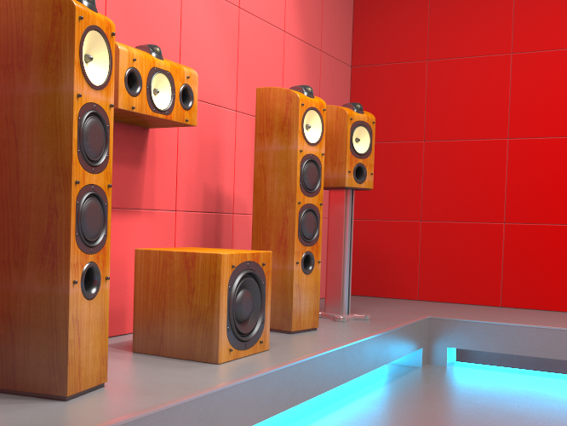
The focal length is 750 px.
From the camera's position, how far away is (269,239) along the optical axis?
10.6ft

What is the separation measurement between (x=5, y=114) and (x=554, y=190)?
345 centimetres

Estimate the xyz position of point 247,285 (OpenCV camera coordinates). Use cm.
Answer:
(-12, 25, 259)

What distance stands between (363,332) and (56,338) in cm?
171

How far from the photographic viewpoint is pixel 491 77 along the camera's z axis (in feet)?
15.3

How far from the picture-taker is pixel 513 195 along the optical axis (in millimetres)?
4589

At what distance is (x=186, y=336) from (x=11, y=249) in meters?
0.76

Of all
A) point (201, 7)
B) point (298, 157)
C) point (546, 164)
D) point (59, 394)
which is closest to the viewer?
point (59, 394)

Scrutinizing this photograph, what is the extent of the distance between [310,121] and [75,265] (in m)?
1.62

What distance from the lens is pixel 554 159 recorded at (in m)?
4.50

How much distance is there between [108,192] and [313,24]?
2.78m

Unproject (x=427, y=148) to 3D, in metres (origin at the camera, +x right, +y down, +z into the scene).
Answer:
(0.89, -0.40, 4.82)

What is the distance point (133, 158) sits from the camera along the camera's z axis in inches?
117

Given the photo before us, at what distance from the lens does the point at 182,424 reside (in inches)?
74.8

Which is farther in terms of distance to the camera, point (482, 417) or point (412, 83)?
point (412, 83)

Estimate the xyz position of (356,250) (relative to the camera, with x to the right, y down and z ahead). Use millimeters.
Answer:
(475, 245, 5007)

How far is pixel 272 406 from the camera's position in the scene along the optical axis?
7.76 ft

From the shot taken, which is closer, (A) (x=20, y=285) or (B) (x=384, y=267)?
(A) (x=20, y=285)

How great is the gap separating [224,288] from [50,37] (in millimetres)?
964

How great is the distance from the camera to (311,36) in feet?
14.7

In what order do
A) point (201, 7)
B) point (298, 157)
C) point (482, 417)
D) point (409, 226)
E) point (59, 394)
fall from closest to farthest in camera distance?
point (59, 394)
point (482, 417)
point (298, 157)
point (201, 7)
point (409, 226)

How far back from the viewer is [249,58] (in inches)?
150

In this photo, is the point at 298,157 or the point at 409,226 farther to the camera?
the point at 409,226
